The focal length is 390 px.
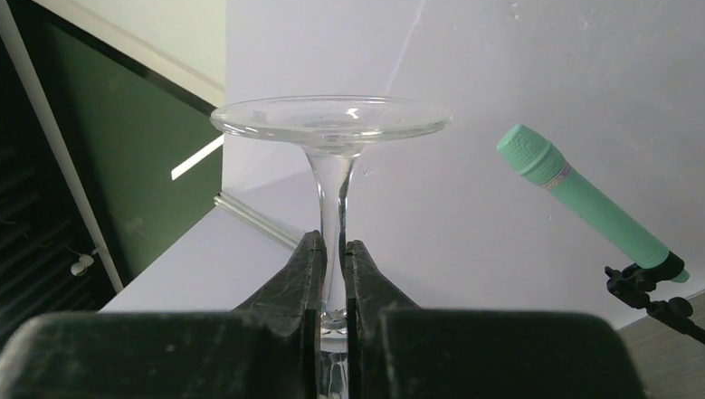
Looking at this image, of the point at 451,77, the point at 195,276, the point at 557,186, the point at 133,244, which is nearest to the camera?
the point at 557,186

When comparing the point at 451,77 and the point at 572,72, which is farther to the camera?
the point at 451,77

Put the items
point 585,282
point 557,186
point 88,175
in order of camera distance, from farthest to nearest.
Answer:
point 88,175 → point 585,282 → point 557,186

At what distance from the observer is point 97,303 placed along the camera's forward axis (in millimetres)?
2156

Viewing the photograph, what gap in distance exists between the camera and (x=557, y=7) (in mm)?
493

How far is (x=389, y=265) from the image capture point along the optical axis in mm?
953

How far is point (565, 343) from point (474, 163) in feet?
2.23

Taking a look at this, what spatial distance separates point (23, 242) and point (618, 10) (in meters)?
2.07

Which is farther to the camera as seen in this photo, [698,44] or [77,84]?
[77,84]

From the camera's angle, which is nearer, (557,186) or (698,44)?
(557,186)

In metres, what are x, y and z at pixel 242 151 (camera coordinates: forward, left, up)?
(0.907, 0.256, 0.112)

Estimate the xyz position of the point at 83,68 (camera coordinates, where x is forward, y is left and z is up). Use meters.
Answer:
(1.238, 0.870, 0.424)

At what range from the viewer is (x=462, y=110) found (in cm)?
63.1

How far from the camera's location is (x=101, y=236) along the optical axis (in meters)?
1.98

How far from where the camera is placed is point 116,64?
115.7 centimetres

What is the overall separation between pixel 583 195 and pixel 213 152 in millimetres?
1072

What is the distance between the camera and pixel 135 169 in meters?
1.50

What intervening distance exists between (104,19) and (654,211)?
1.29 metres

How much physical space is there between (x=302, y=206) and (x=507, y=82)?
532 millimetres

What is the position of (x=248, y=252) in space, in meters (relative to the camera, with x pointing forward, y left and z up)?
(1.014, 0.273, -0.140)

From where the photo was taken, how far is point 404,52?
1.999ft

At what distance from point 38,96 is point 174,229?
68.5cm

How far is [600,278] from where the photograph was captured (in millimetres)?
701
